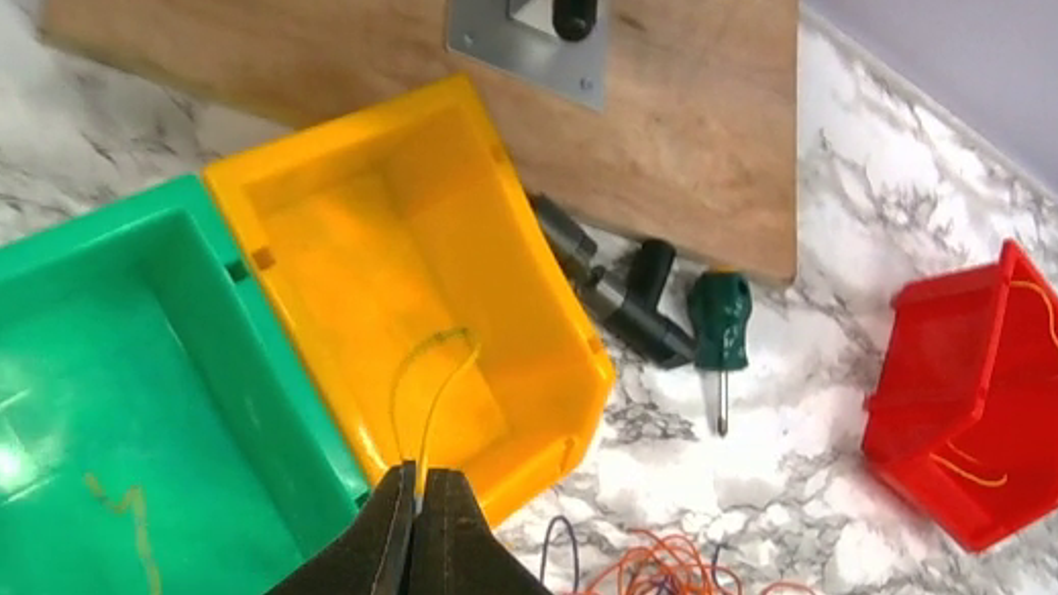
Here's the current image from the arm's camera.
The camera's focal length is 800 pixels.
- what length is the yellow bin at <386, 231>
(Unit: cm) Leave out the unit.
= 17.8
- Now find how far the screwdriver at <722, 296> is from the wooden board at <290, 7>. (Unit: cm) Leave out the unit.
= 27.3
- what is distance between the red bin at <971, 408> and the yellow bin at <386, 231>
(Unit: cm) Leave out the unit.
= 37.7
